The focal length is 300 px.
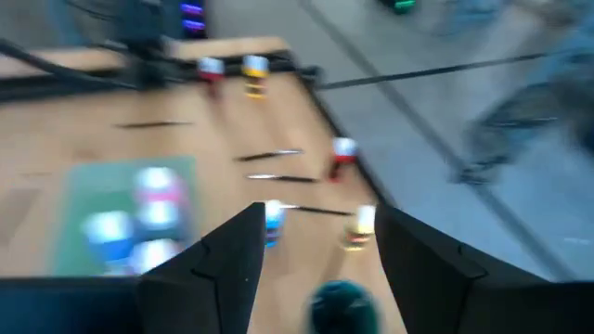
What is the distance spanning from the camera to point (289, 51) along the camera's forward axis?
2.842 ft

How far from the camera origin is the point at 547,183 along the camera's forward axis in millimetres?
1902

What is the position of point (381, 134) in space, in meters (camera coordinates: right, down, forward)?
(0.570, -0.193, 1.988)

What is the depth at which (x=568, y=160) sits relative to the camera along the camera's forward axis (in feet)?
6.79

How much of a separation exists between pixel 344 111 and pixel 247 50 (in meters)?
1.31

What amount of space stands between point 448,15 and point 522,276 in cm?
419.5

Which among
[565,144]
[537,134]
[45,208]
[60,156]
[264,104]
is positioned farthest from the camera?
[565,144]

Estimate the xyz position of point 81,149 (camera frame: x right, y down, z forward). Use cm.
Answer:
(-41.3, -2.8, 57.7)

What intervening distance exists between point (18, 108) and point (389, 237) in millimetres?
817

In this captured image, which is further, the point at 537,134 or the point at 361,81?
the point at 361,81

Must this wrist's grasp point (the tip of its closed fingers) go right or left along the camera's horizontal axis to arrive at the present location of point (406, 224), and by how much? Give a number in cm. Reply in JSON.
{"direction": "right", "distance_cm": 2.1}

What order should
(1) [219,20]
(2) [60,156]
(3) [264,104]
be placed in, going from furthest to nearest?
(1) [219,20], (3) [264,104], (2) [60,156]

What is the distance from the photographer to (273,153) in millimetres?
634

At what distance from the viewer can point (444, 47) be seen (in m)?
2.93

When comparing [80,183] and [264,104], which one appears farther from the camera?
[264,104]

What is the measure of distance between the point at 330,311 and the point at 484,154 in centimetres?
180.5

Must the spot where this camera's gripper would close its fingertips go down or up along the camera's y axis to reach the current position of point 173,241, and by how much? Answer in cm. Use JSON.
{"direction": "down", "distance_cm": 7.0}

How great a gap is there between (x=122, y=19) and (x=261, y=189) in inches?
17.24

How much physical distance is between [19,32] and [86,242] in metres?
2.35

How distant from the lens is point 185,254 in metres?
0.07

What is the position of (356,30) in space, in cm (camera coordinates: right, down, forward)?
(59.5, -130.3, 291.6)

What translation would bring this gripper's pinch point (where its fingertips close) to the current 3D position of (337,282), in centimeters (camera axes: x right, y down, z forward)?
(3.9, 12.1, 24.5)

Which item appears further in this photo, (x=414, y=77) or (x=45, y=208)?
(x=414, y=77)

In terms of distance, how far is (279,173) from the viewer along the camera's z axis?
1.981 ft

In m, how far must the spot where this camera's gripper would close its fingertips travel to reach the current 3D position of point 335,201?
0.48

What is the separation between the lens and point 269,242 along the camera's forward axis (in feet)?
1.61

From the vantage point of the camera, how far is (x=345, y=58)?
254.6 cm
